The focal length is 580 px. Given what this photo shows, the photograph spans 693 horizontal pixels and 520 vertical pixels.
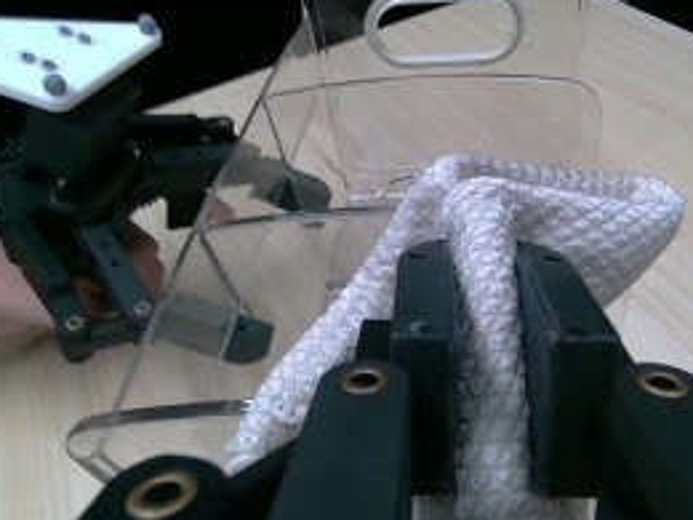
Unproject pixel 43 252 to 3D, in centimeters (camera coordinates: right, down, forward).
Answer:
(-11.2, -0.3, 23.2)

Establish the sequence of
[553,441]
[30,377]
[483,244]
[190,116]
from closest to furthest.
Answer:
[553,441]
[483,244]
[190,116]
[30,377]

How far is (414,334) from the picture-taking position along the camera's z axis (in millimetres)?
73

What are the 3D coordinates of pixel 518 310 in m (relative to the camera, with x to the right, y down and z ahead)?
(0.027, 0.008, 0.087)

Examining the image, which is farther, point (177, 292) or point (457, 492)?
point (177, 292)

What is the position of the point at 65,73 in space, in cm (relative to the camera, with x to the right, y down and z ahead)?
(-9.1, -6.1, 20.0)

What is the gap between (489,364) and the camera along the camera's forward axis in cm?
8.3

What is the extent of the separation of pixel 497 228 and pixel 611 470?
43mm

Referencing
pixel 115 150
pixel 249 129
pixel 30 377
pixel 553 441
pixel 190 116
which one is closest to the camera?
pixel 553 441

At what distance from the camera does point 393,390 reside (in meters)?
0.067

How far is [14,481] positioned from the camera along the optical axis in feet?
0.953

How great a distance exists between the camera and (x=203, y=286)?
0.194 metres

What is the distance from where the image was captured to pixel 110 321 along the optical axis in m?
0.225

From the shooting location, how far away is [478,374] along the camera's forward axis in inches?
3.25

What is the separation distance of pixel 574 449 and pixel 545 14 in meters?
0.245

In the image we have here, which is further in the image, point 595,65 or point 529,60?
point 595,65

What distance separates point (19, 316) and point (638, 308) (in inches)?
11.51

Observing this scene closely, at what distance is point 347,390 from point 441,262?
0.108 feet

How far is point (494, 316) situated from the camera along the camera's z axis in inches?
3.39

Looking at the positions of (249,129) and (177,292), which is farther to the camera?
(249,129)

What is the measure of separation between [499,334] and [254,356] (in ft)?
0.481

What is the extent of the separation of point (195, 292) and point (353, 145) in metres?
0.128

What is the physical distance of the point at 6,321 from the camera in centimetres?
26.9
